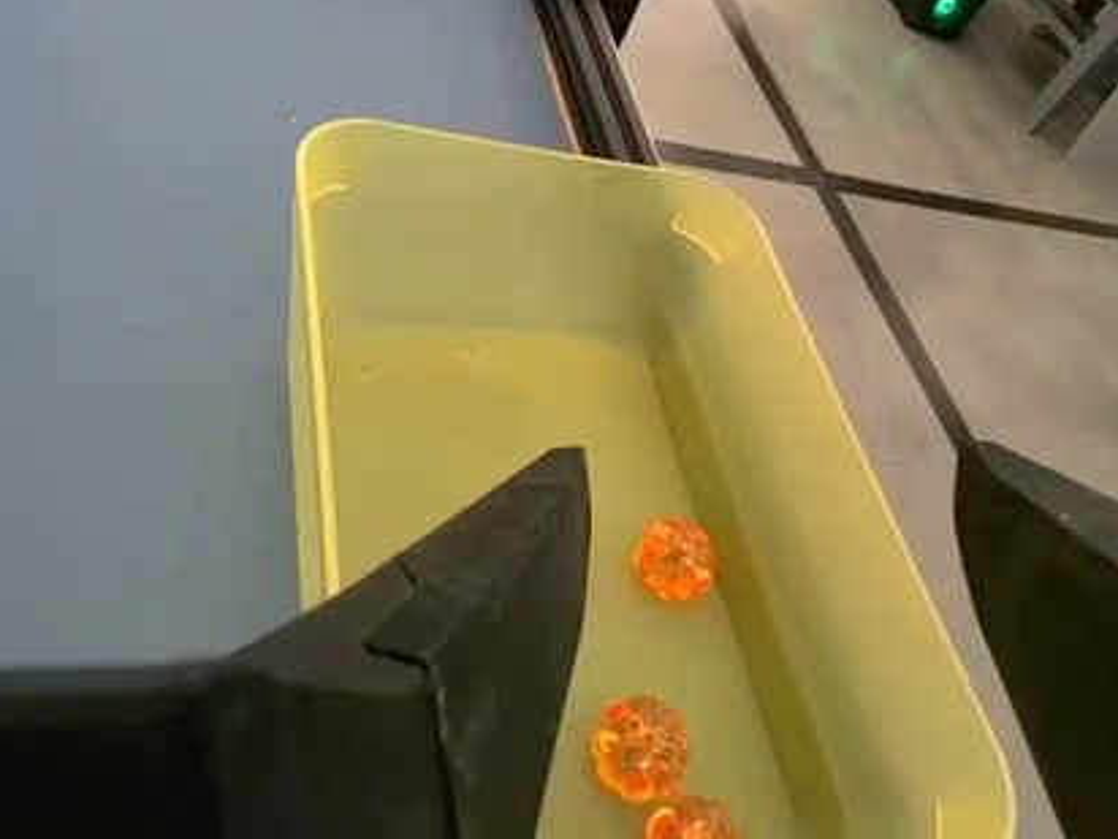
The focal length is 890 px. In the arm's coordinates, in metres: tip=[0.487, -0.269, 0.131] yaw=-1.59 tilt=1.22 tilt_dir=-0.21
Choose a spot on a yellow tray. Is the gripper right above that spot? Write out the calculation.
Yellow tray: pixel (544, 305)
Spot straight below the gripper: (462, 820)
Gap right in the image: about -0.006 m, ignoring height (the point only appears right of the landing spot because of the viewpoint)
Gap up in the image: about 0.145 m
Image right, in the arm's axes = (cos(yaw), sin(yaw)) = (cos(-1.59), sin(-1.59)) = (-0.019, -1.000)
Image up, in the arm's axes = (-sin(yaw), cos(yaw)) = (1.000, -0.019)
Move = gap right * image right + gap up * image up = -0.006 * (-0.019, -1.000) + 0.145 * (1.000, -0.019) = (0.145, 0.003) m
Target = tip + move = (0.487, -0.269) + (0.145, 0.003) = (0.632, -0.266) m
Distance to move = sqrt(0.145^2 + 0.003^2) = 0.145 m
Lined up (within 0.02 m)? 0.145 >= 0.02, so no
